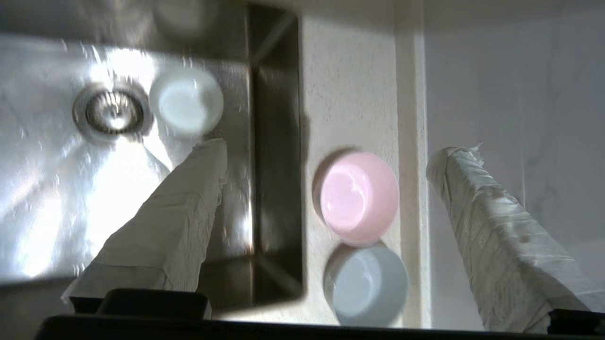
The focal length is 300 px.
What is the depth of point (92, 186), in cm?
49.1
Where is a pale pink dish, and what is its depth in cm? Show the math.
Pixel: (360, 188)
Opposite edges: (330, 227), (389, 167)
Apparent size = √((389 - 330)² + (227 - 167)²) = 84 px
Physical size ≈ 12.6 cm
Depth = focal length · physical size / apparent size = 300 · 12.6 / 84 = 45.0 cm
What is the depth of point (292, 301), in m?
0.403
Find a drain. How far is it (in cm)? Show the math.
Pixel: (112, 114)
Opposite edges: (111, 84), (114, 141)
Apparent size = √((114 - 111)² + (141 - 84)²) = 57 px
Physical size ≈ 9.5 cm
Depth = focal length · physical size / apparent size = 300 · 9.5 / 57 = 50.0 cm
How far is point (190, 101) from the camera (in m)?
0.546
